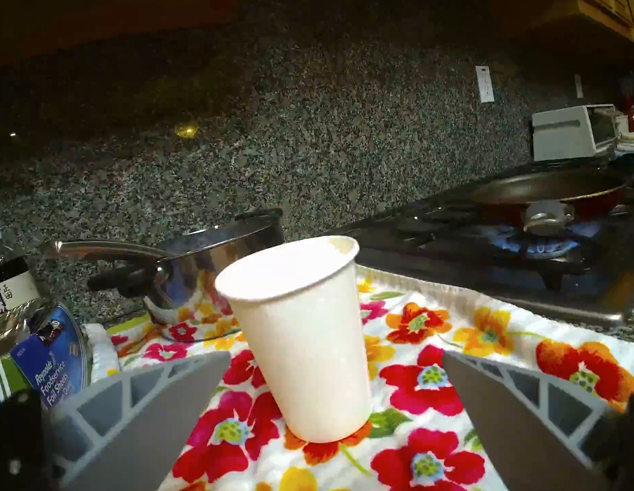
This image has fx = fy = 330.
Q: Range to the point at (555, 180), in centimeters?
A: 47.3 cm
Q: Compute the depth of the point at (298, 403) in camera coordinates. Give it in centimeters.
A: 17.4 cm
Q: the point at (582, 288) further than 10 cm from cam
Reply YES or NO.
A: YES
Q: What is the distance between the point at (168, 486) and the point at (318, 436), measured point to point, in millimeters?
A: 95 mm
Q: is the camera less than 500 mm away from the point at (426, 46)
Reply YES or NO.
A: NO
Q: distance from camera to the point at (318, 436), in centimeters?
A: 18.1 cm
